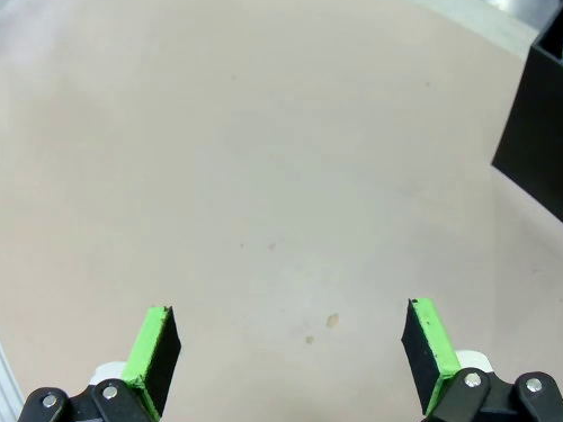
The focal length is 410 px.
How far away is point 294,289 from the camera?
0.316 m

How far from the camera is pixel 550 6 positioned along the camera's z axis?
1386 millimetres

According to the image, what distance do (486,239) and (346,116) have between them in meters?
0.166

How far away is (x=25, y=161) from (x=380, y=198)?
43.7 cm

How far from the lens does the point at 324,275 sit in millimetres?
314

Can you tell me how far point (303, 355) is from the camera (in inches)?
11.57

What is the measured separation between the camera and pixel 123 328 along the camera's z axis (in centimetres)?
33.7

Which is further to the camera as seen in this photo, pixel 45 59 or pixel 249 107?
pixel 45 59

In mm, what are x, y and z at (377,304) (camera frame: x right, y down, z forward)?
(72, 70, 296)

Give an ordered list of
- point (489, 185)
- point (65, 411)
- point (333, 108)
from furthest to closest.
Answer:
point (333, 108) → point (489, 185) → point (65, 411)

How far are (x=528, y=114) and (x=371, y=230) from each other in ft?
0.493

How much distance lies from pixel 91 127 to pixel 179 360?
0.295m

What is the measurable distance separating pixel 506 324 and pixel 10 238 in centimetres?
51.6

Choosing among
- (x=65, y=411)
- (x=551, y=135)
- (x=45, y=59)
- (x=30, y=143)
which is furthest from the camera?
(x=45, y=59)

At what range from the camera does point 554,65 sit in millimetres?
185

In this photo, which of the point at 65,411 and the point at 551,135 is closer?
the point at 65,411

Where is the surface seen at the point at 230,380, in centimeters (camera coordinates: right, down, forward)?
(-3.9, 13.2, 29.8)

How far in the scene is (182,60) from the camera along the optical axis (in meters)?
0.452

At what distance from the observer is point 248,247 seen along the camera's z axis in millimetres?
339

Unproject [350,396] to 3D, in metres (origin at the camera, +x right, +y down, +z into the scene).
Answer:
(0.051, 0.134, 0.274)

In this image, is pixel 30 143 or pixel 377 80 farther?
pixel 30 143

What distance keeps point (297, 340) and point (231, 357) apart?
0.179 feet

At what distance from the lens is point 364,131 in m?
0.356
